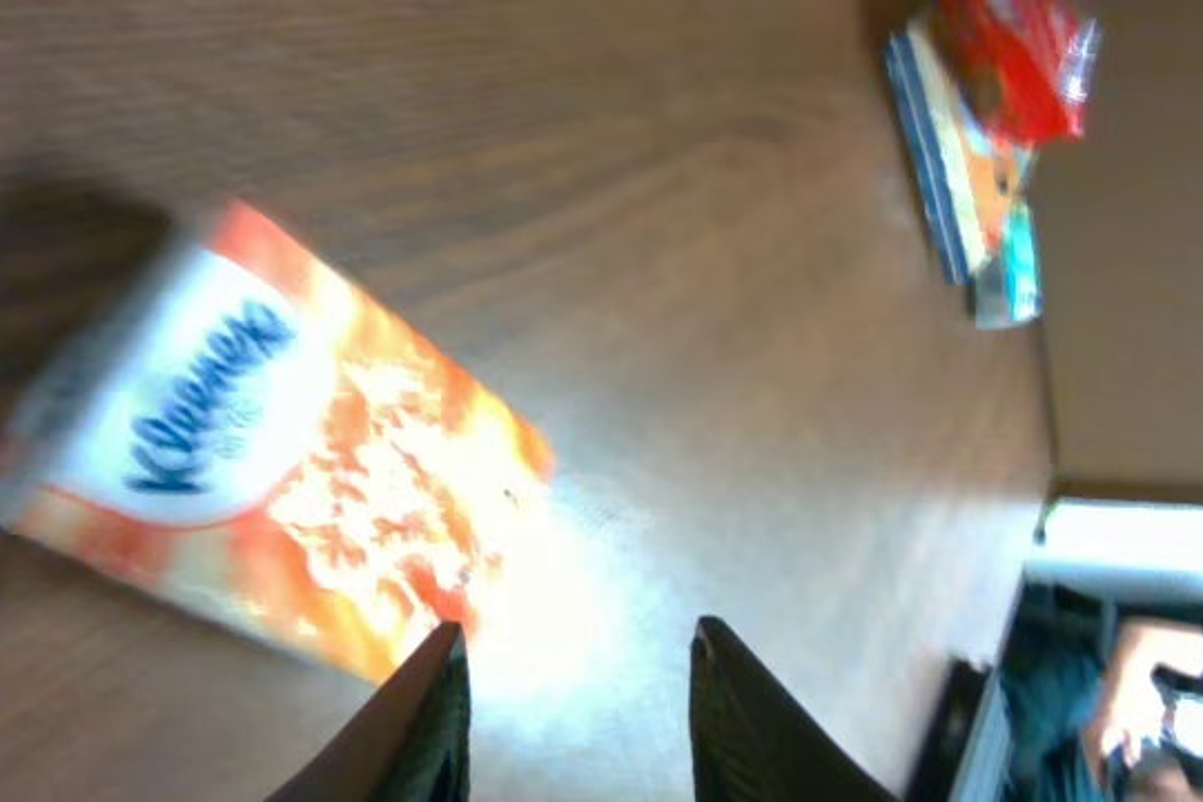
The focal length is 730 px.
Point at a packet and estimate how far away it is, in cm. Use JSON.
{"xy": [255, 453], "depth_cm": 10.2}
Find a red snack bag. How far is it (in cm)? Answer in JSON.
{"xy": [1021, 41], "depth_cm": 34.2}
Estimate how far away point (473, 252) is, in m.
0.167
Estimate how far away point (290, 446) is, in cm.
10.6
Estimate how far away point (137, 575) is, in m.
0.093
